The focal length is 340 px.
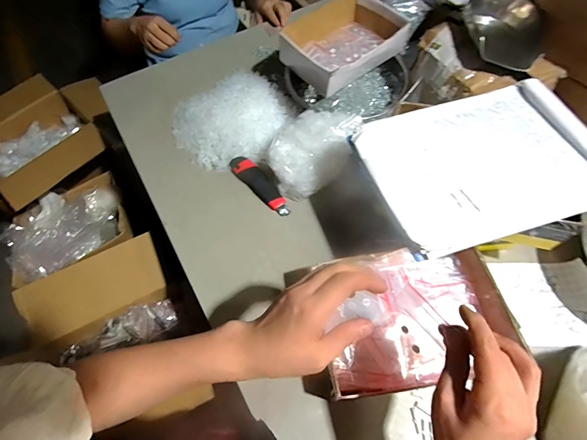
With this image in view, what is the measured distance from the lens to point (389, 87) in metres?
0.724

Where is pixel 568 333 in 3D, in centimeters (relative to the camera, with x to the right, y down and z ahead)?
(39.6, 16.3, 52.8)

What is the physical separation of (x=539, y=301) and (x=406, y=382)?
0.256 metres

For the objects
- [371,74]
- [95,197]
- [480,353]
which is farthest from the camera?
[95,197]

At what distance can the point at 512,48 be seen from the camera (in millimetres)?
582

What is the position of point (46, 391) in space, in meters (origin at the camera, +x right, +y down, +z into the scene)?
(-0.216, 0.149, 0.290)

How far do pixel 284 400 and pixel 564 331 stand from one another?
418mm

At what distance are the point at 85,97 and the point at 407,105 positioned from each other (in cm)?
101.0

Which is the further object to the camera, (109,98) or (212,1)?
(212,1)

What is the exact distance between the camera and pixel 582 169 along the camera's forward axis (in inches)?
18.39

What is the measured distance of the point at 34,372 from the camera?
0.986 feet

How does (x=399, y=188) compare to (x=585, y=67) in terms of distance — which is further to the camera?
(x=585, y=67)

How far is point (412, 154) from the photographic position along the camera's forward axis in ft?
1.615

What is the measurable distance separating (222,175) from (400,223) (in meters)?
0.373

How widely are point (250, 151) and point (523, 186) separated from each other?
0.447m

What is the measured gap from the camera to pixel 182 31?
0.947 metres

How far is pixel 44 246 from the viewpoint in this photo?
843mm

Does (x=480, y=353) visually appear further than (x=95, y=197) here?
No

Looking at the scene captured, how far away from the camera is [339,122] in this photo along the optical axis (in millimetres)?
602

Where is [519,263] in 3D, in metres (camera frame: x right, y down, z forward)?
(0.363, 0.068, 0.578)

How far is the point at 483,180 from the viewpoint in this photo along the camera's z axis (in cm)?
46.9

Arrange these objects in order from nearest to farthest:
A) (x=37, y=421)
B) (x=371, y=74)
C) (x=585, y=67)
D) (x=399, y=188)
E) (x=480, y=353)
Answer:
(x=37, y=421) < (x=480, y=353) < (x=399, y=188) < (x=585, y=67) < (x=371, y=74)

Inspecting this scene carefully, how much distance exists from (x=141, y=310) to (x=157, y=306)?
0.164 ft
